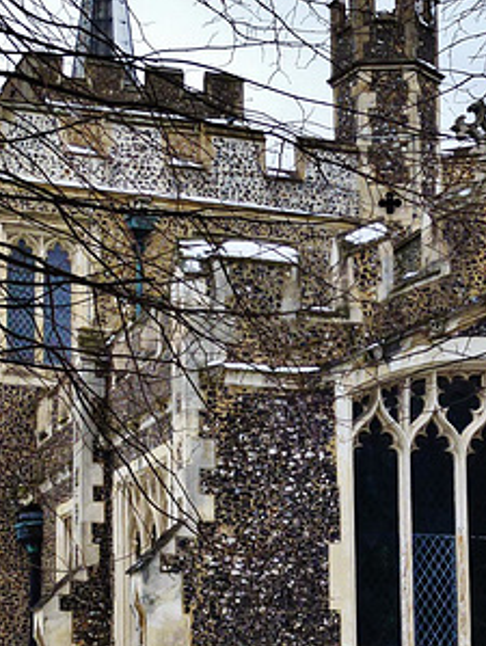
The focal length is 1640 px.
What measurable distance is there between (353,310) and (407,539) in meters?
1.75

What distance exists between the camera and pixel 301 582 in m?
11.7

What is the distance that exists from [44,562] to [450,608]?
16.9 feet

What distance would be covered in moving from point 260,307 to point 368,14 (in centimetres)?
722

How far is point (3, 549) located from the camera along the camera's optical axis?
642 inches

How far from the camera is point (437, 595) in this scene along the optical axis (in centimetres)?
1209

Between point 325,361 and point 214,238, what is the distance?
598 cm

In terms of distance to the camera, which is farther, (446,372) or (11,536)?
(11,536)

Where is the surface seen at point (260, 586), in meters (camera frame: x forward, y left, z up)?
(11.66, -0.12, -1.89)

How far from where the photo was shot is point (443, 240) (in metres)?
12.7

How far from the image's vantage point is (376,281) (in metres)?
12.5

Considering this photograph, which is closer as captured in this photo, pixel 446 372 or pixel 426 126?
pixel 446 372

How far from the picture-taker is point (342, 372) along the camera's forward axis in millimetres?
12133

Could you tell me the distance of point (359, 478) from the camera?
1217cm

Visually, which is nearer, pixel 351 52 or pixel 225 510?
pixel 225 510

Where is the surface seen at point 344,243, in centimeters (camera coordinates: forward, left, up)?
(1279, -78, 61)

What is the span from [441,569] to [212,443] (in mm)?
1984

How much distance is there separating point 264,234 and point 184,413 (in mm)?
5903

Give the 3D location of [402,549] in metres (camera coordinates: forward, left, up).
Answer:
(12.02, -1.18, -1.67)

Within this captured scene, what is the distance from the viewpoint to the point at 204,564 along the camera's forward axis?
11.6 metres

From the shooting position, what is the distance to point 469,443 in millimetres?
12339
